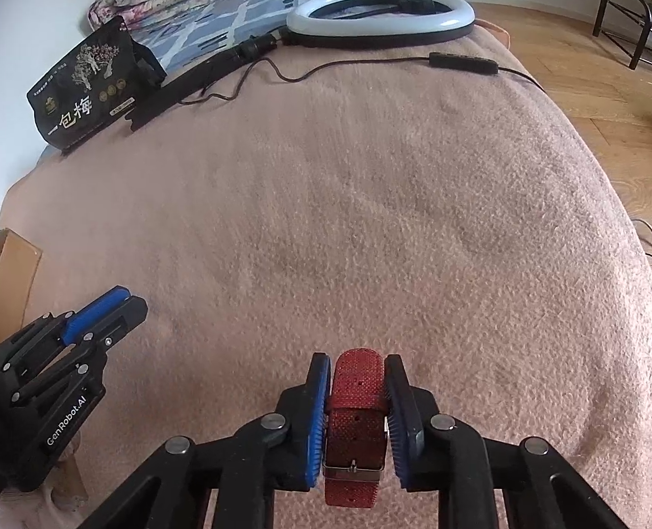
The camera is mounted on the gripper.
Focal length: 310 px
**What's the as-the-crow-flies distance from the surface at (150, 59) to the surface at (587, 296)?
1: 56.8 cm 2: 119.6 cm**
1

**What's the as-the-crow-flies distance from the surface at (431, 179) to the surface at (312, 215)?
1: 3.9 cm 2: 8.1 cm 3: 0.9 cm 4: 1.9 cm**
2

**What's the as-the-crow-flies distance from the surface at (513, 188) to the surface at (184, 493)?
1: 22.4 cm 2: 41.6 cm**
1

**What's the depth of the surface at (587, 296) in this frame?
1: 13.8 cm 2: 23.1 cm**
1

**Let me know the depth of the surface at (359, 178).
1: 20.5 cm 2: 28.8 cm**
1

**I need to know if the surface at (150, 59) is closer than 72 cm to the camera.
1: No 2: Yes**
2

